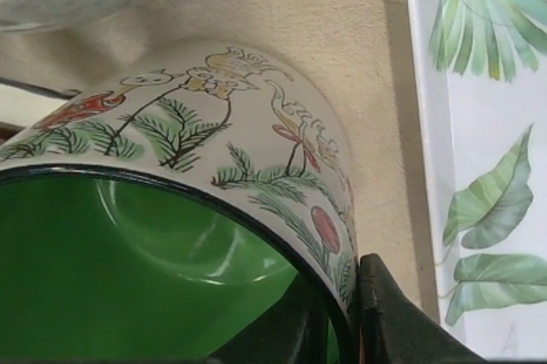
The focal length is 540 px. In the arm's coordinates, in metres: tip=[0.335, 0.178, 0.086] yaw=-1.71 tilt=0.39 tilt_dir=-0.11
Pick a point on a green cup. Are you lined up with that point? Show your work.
Green cup: at (140, 224)
Spot straight below the gripper: (346, 157)
Gap right in the image ≈ -0.070 m
Gap up in the image ≈ -0.009 m
Image right, in the arm's axes = (cos(yaw), sin(yaw)) = (cos(-1.71), sin(-1.71)) = (-0.139, -0.990)
Image up, in the arm's axes = (-sin(yaw), cos(yaw)) = (0.990, -0.139)
Move = gap right × image right + gap up × image up = -0.070 × (-0.139, -0.990) + (-0.009) × (0.990, -0.139) = (0.001, 0.071) m
Goal = tip + move = (0.335, 0.178) + (0.001, 0.071) = (0.336, 0.249) m
Distance to move = √(0.001² + 0.071²) = 0.071 m
Lined up (within 0.02 m)? 0.071 ≥ 0.02, so no
